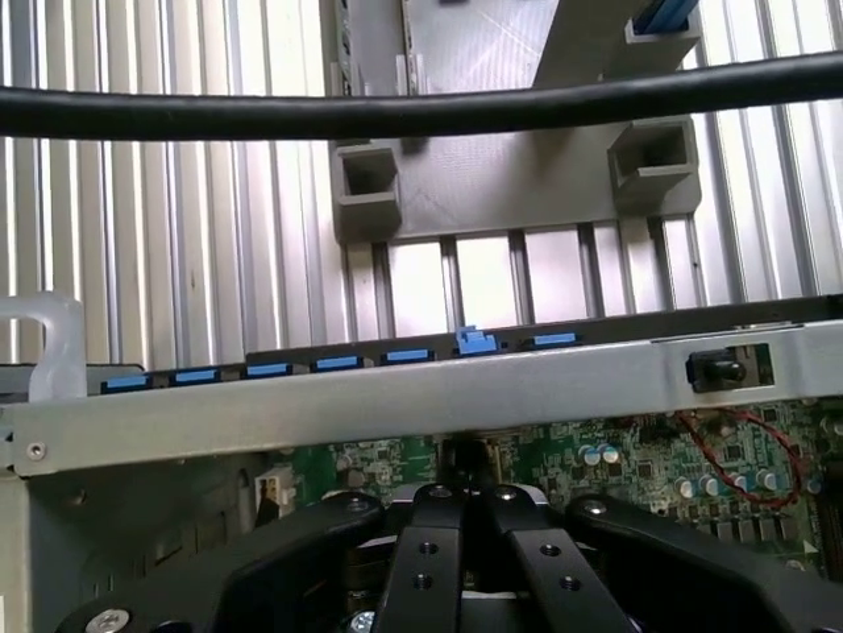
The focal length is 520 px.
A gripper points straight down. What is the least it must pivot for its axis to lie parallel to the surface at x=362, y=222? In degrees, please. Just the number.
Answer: 9
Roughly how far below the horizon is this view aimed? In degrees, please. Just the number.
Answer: 84
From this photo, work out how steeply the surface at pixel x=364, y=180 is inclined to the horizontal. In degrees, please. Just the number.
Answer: 70
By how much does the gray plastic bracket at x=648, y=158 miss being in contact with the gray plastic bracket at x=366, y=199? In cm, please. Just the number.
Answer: 11.6
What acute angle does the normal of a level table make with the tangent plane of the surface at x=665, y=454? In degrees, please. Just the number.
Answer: 89
